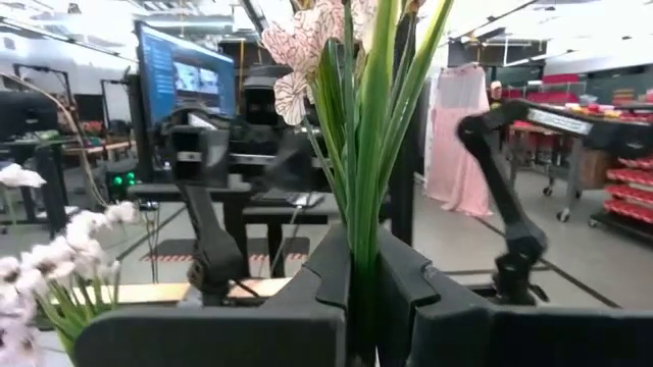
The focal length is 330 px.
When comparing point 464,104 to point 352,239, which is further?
point 464,104

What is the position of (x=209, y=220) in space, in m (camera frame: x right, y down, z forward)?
(-0.223, 0.064, 0.617)

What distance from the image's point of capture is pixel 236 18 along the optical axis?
175.17 inches

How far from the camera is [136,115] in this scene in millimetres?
1170

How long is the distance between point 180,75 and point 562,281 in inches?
114.26

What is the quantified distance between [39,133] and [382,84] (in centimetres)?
475.0

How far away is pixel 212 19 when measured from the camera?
14.522ft

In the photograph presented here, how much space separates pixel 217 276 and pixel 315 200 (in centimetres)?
66.5

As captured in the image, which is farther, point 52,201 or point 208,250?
point 52,201

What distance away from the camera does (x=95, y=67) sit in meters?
4.65

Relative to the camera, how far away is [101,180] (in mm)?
4269

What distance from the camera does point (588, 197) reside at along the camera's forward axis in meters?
4.64

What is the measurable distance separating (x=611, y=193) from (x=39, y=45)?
279.67 inches

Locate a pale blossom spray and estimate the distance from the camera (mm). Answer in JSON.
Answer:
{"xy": [305, 46], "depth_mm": 107}

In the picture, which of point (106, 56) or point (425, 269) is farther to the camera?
point (106, 56)

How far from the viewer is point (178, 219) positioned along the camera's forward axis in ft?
13.12

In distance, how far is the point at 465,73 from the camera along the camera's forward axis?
13.262 feet

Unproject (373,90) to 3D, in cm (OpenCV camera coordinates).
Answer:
(1.2, -2.6, 9.0)
